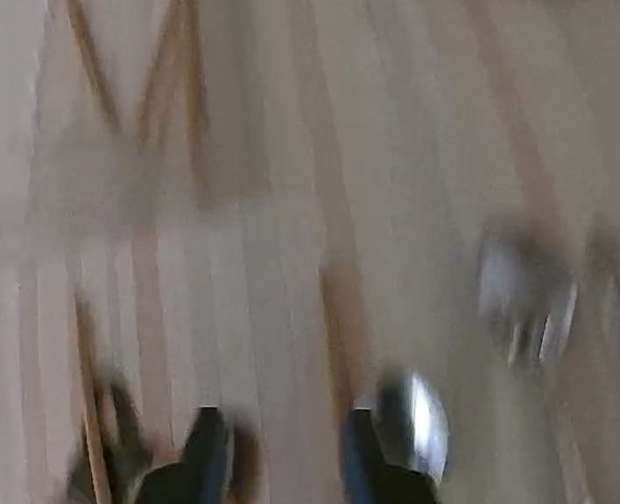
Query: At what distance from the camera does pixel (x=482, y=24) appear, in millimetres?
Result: Depth: 227 millimetres.
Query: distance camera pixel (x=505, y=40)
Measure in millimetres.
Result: 222 millimetres from the camera.
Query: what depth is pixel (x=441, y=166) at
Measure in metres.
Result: 0.217 metres, roughly.
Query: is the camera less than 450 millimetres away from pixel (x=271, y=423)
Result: Yes.
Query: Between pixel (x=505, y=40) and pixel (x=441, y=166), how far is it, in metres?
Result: They're about 0.070 metres apart.
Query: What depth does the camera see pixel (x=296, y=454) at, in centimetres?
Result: 20.6 centimetres from the camera.
